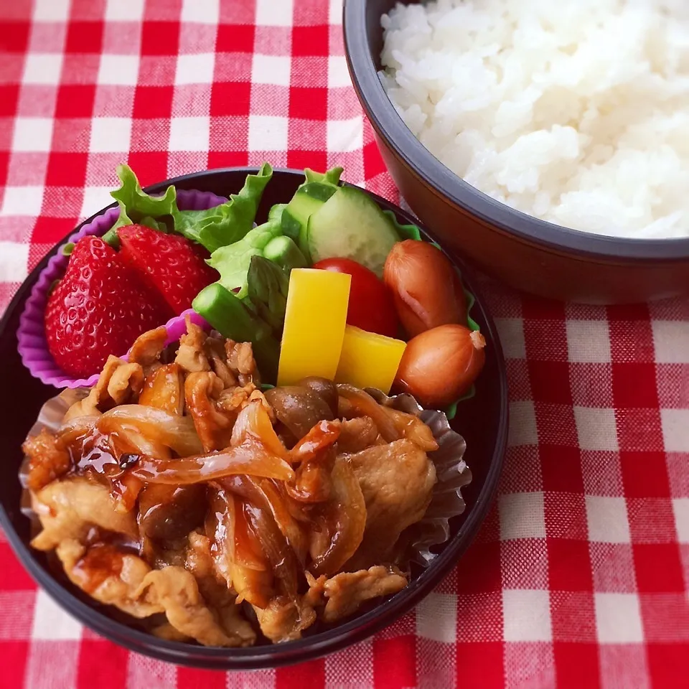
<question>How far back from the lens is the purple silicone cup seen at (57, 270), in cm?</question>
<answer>29.4 centimetres.</answer>
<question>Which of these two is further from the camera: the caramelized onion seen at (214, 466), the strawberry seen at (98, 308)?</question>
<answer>The strawberry.</answer>
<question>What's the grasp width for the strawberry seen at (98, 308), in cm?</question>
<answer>2.7 centimetres.</answer>
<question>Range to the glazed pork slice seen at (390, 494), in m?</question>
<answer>0.248 metres.</answer>
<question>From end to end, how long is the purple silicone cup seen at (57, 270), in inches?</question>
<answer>2.6 inches.</answer>
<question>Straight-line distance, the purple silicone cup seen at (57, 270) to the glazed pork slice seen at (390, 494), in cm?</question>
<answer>11.1 centimetres.</answer>
